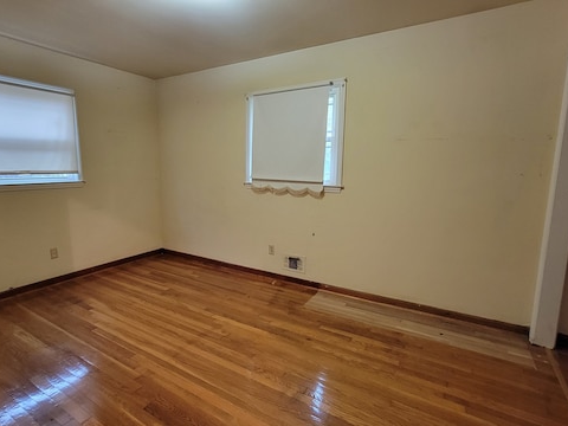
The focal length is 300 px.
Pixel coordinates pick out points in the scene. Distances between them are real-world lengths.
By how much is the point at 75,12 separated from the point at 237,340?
8.85 feet

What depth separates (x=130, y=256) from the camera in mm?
3822

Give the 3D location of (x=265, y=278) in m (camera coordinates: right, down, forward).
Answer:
(-0.22, 0.75, 3.41)

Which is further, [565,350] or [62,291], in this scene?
[62,291]

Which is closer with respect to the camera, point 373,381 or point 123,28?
point 373,381

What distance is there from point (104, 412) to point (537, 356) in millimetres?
2716

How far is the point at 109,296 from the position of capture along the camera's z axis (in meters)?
2.78

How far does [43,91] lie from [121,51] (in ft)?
2.81

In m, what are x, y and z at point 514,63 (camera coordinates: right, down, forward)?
(1.62, -1.06, 2.28)

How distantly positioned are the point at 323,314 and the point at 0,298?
2.98 metres

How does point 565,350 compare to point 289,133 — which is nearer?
point 565,350

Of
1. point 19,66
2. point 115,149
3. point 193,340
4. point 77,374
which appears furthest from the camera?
point 115,149

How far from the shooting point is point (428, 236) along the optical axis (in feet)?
8.73

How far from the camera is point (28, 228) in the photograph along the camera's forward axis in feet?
9.02

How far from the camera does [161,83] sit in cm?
386

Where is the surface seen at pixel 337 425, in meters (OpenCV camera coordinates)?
(0.26, 1.04, 1.49)

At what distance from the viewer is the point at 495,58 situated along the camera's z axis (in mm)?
2327

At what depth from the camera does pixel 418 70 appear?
8.34 ft

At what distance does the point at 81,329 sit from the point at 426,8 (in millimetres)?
3491

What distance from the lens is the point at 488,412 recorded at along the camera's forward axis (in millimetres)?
1659

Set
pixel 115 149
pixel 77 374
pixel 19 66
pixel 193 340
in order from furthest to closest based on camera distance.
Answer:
pixel 115 149, pixel 19 66, pixel 193 340, pixel 77 374

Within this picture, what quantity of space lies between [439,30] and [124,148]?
344 centimetres

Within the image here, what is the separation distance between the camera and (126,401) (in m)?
1.54
